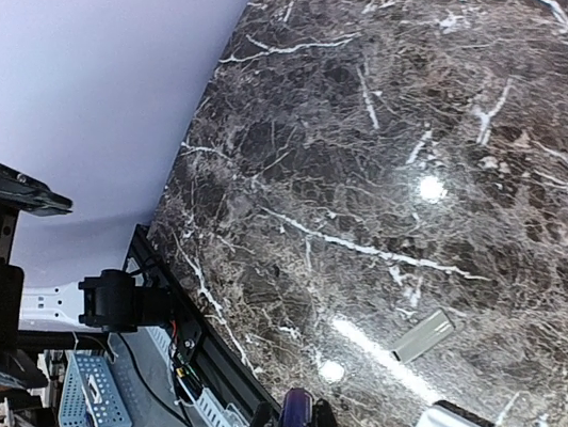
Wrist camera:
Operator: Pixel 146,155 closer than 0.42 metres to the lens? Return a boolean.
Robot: False
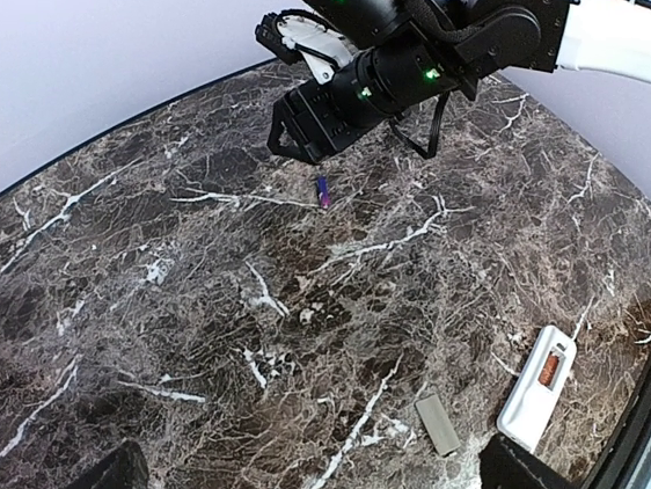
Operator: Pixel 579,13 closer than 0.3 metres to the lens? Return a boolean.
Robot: True
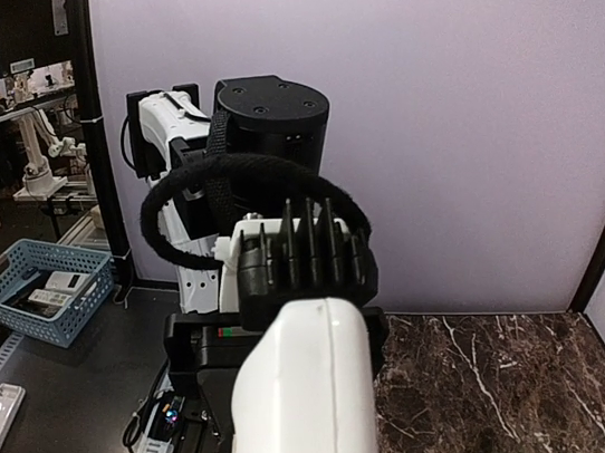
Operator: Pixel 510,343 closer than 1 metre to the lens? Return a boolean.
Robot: True
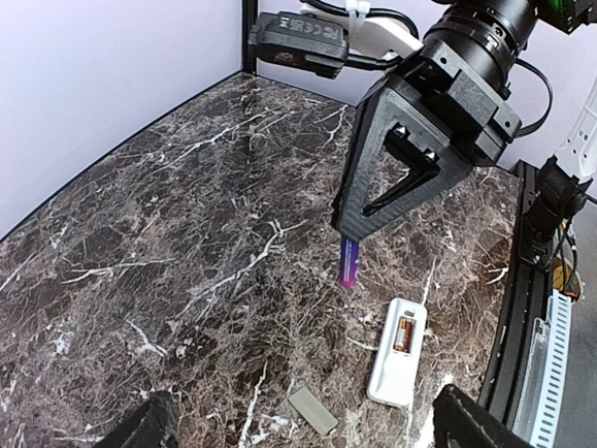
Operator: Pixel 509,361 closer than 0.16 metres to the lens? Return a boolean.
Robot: False
